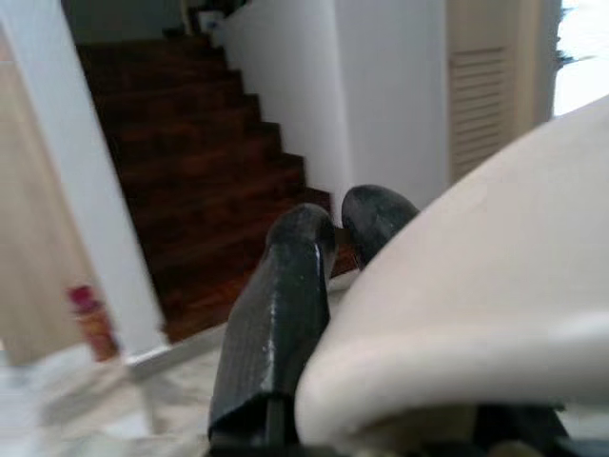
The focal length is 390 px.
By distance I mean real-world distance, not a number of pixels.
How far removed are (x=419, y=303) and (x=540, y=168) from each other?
0.033 m

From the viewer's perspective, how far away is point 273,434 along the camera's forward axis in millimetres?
70

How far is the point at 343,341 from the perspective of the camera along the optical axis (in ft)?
0.228

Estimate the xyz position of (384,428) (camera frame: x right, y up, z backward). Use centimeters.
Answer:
(1.3, -3.3, -6.3)

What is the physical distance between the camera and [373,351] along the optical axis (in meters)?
0.063

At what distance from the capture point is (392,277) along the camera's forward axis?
0.242ft

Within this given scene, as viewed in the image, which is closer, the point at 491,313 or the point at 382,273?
the point at 491,313

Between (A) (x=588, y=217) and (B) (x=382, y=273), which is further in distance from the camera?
(B) (x=382, y=273)

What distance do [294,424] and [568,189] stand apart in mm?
62

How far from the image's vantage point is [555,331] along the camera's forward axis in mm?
48

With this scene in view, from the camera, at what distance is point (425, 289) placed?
64 millimetres

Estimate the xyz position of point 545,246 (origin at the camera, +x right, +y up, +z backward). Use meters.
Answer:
(0.036, -0.003, -0.057)

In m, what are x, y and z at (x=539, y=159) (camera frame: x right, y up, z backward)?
(0.043, 0.012, -0.071)

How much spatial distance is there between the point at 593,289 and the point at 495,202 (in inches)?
0.92

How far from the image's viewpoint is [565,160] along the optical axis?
6.7 centimetres

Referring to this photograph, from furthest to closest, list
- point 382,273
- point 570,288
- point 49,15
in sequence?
point 49,15
point 382,273
point 570,288

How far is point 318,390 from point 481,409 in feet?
0.087

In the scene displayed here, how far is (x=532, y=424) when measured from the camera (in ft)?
0.209

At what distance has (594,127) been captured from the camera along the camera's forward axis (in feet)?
0.228

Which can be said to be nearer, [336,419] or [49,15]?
[336,419]

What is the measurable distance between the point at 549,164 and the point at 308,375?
58mm

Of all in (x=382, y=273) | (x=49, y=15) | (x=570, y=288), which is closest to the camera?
(x=570, y=288)
